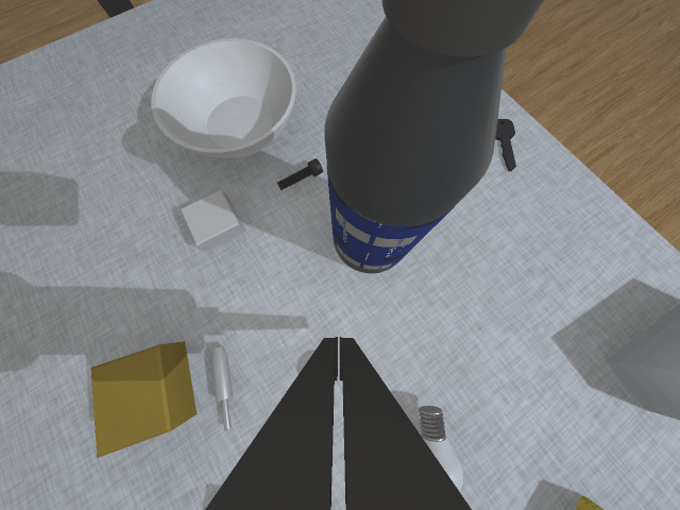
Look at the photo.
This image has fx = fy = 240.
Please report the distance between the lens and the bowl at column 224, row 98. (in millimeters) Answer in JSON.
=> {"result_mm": 218}
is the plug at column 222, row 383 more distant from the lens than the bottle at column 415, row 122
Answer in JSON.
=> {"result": true}
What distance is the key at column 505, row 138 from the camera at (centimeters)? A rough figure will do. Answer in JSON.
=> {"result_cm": 21}
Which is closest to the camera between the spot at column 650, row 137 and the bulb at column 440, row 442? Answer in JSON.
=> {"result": "bulb at column 440, row 442"}
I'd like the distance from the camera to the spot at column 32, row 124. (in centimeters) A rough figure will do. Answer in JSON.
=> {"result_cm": 22}
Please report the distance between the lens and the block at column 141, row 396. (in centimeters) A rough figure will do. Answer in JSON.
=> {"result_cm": 14}
